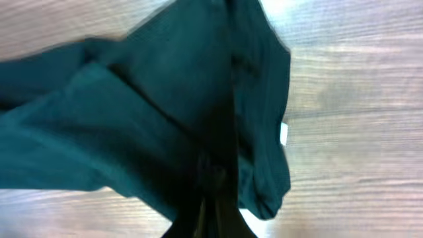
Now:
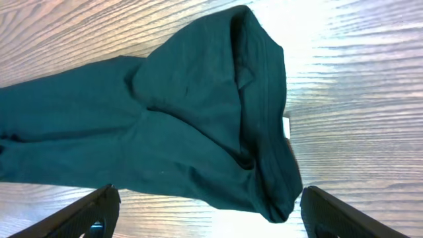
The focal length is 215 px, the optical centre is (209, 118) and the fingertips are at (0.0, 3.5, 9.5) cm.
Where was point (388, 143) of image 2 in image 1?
[365, 145]
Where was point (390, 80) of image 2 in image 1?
[376, 89]
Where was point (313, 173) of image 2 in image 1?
[296, 172]
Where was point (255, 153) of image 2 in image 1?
[250, 155]
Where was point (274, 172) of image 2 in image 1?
[265, 174]
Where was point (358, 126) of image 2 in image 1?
[341, 130]
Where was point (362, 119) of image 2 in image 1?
[345, 124]
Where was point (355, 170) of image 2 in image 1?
[333, 168]
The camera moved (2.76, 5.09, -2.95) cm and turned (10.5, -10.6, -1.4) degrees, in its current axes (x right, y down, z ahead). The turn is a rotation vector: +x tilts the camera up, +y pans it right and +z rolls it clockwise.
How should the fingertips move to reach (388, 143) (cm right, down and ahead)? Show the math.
In image 1: (365, 145)
Lens distortion: small
Without the rotation = (365, 145) rotated by (-10.5, 10.6, 1.4) degrees = (445, 201)
Shift in y = 201 - 143 = 58 px
Pixels from centre = 201 - 118 = 83 px
Depth = (focal length · move down - pixels from centre · move ahead) / shift = (215 · 5.09 - 83 · (-2.95)) / 58 = (1094.35 - (-244.85)) / 58 = 1339.2 / 58 = 23.1 cm
Right of the camera ≈ 19.5 cm
Down from the camera ≈ 2.7 cm
Offset = (right, down, depth) - fingertips = (19.5, 2.7, 23.1) - (0.0, 3.5, 9.5) = (19.5, -0.8, 13.6) cm
Between the fingers? no
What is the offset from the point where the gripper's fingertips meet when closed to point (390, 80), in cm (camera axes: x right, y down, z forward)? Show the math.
In image 1: (376, 89)
Lens distortion: small
Without the rotation = (376, 89) rotated by (-10.5, 10.6, 1.4) degrees = (450, 132)
Shift in x = 450 - 390 = 60 px
Pixels from centre = 450 - 209 = 241 px
Depth = (focal length · move right - pixels from centre · move ahead) / shift = (215 · 2.76 - 241 · (-2.95)) / 60 = (593.4 - (-710.95)) / 60 = 1304.35 / 60 = 21.7 cm
Right of the camera ≈ 18.5 cm
Down from the camera ≈ -3.8 cm
Offset = (right, down, depth) - fingertips = (18.5, -3.8, 21.7) - (0.0, 3.5, 9.5) = (18.5, -7.3, 12.2) cm
Between the fingers? no
